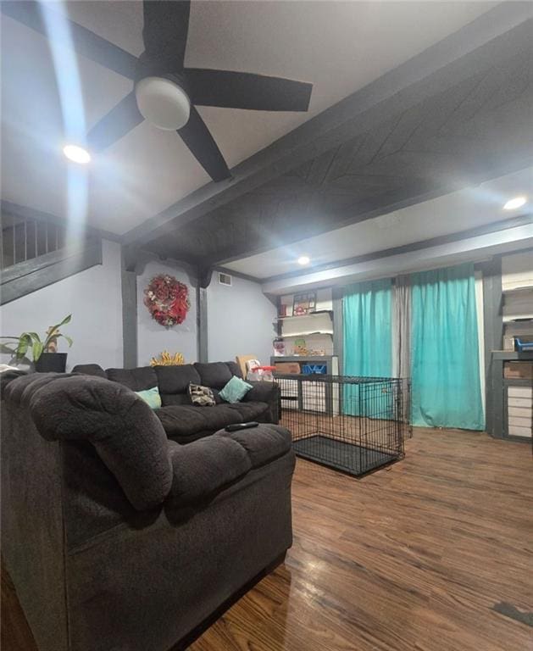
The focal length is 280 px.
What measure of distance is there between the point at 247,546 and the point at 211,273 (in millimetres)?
3536

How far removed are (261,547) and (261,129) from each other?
2312mm

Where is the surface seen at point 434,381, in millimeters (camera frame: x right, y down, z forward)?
(2288, 757, 3816)

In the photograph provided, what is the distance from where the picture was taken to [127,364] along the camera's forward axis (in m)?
3.30

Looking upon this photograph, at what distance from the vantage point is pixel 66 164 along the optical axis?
6.87 feet

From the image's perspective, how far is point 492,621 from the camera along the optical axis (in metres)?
1.08

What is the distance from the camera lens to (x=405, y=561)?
1389mm

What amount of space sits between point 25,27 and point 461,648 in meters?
2.99

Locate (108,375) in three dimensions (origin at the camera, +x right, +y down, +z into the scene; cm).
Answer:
(-164, 52, 290)

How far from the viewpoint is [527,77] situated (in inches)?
52.9

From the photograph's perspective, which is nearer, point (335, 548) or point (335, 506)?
point (335, 548)

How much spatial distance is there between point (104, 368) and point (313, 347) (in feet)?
11.2

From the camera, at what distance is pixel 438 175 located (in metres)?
2.07

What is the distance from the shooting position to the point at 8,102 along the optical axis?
156 cm

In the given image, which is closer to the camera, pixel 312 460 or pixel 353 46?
pixel 353 46

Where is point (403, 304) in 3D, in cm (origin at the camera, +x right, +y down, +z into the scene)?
(202, -31, 412)

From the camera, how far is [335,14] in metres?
1.19

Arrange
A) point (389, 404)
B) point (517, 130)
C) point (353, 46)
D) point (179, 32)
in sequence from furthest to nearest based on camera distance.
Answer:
1. point (389, 404)
2. point (517, 130)
3. point (353, 46)
4. point (179, 32)

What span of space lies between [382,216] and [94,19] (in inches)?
102

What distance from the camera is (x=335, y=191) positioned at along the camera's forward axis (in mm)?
2354

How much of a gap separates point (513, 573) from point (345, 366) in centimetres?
339

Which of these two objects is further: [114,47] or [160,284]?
[160,284]

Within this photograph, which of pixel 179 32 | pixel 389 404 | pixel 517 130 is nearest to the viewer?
pixel 179 32
